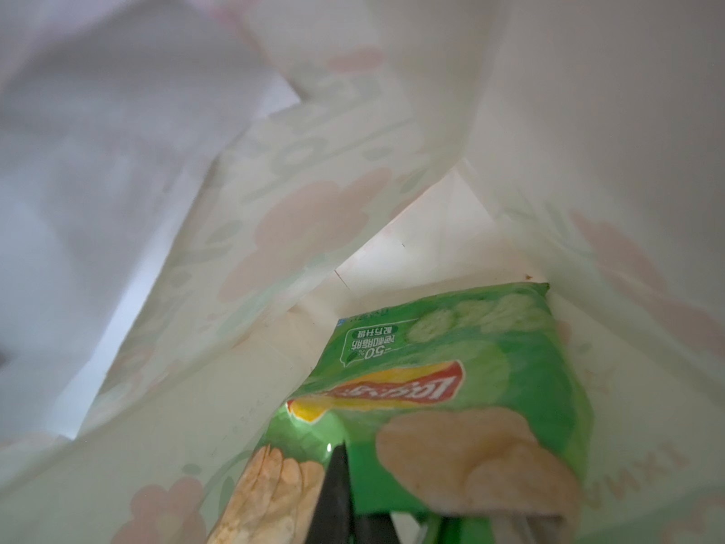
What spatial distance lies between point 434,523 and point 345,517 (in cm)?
2.0

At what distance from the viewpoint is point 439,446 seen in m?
0.081

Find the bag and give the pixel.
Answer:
(253, 235)

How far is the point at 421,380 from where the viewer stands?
11.8cm

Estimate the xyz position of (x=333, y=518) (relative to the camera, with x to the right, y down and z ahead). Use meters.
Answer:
(-0.006, 0.049, 0.062)

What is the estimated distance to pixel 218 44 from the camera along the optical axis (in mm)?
49

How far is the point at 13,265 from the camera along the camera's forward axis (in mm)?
50

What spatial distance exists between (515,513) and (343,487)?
3.9cm

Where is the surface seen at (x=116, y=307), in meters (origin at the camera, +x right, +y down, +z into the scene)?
(-0.059, 0.008, 0.071)

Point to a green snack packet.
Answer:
(465, 368)

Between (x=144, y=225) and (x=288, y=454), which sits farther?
(x=288, y=454)

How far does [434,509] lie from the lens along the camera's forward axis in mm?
66

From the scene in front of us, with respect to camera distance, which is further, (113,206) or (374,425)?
(374,425)

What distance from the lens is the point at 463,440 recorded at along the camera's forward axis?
0.082 m

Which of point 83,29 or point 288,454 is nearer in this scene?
point 83,29

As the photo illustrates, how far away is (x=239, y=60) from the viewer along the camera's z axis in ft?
0.172

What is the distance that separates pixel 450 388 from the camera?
0.107m

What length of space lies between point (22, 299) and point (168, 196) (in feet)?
0.106

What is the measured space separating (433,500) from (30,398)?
10.3cm
